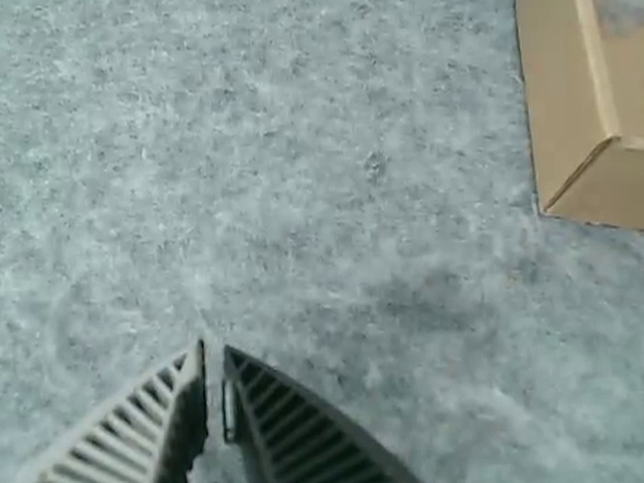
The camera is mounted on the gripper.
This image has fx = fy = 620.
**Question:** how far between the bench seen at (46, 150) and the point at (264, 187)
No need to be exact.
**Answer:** 0.07 m

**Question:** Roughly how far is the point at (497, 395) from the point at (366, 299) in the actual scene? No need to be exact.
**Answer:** 0.05 m

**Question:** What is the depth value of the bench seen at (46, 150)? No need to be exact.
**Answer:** 0.20 m

